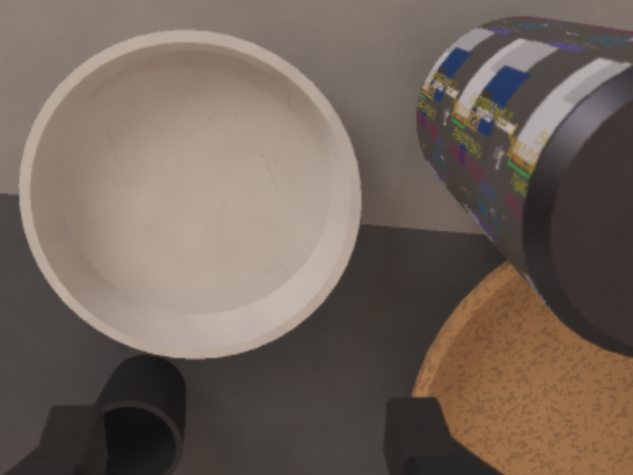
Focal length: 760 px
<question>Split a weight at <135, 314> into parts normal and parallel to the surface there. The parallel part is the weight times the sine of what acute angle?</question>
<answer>roughly 76 degrees</answer>
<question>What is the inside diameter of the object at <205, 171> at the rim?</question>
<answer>roughly 10.6 centimeters</answer>
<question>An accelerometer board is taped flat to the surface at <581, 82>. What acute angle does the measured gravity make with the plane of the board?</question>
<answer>roughly 0 degrees</answer>
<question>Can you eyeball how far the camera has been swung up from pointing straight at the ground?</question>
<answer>roughly 20 degrees</answer>
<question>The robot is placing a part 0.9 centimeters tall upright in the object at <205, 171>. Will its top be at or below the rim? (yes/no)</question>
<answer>yes</answer>
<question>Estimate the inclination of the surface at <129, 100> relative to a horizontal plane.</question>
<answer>roughly 0 degrees</answer>
